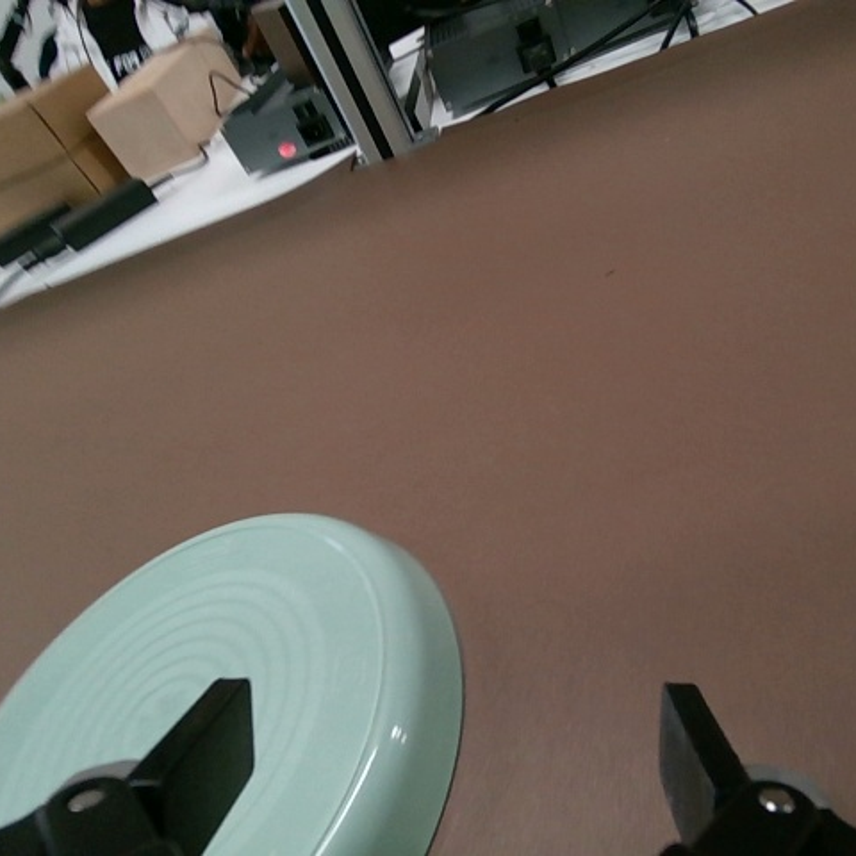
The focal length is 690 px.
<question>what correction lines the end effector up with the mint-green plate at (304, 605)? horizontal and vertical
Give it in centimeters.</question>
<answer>5.3 left, 0.3 up</answer>
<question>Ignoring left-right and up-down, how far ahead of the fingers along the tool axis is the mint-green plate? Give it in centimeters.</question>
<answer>5.6</answer>
